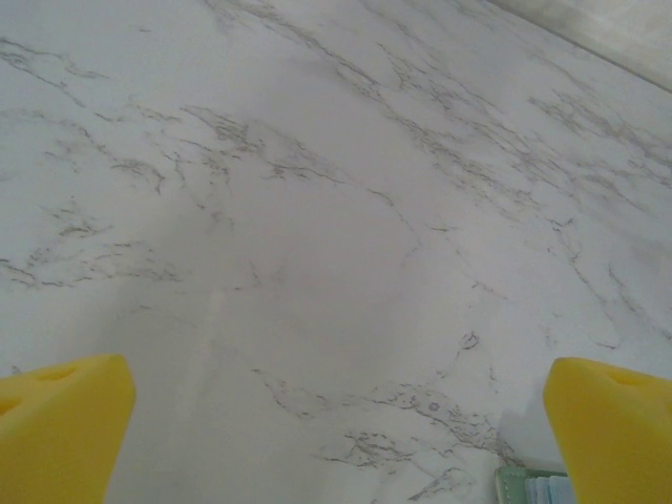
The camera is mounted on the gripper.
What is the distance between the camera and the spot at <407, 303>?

21.7 cm

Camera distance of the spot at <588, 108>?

42.0 cm

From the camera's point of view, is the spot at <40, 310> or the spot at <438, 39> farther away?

The spot at <438, 39>

